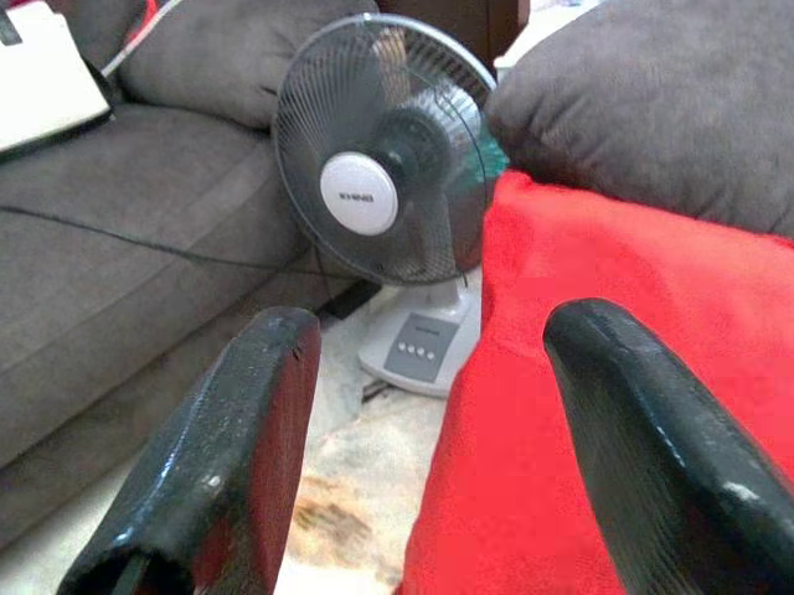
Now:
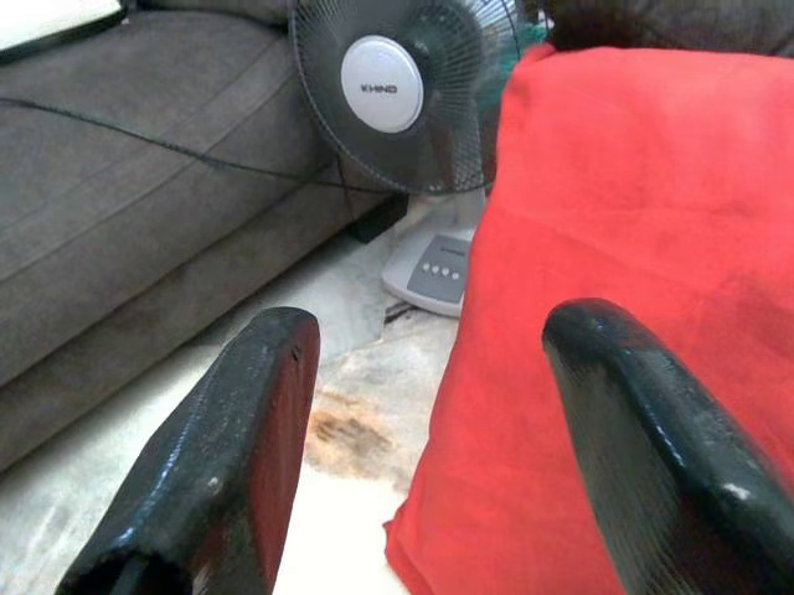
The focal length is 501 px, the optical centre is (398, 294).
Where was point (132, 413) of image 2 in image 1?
[104, 503]
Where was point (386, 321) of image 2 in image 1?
[363, 400]
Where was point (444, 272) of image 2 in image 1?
[420, 351]
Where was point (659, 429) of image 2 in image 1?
on the gripper
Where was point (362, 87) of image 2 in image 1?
[341, 195]
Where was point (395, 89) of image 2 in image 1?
[371, 199]
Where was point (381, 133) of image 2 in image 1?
[359, 235]
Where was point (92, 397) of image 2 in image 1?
[64, 492]
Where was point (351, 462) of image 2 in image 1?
[332, 552]
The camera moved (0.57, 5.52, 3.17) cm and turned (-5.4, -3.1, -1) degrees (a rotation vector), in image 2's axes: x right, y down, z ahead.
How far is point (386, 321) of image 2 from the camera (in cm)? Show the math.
Match in image 1: (363, 400)
Lens distortion: small
Corrected for the turn = (363, 400) rotated by (5.4, 3.1, 1) degrees = (389, 351)
Parallax in y = 351 - 321 = 30 px
Pixels from centre = 351 - 294 = 57 px
Depth = (focal length × move down - pixels from centre × move ahead) / parallax = (501 × 5.52 - 57 × 3.17) / 30 = (2765.52 - 180.69) / 30 = 2584.83 / 30 = 86.2 cm
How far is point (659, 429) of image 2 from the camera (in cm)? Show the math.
Match in image 1: it moves with the camera, so can't triangulate
Estimated depth ≈ 6.3 cm
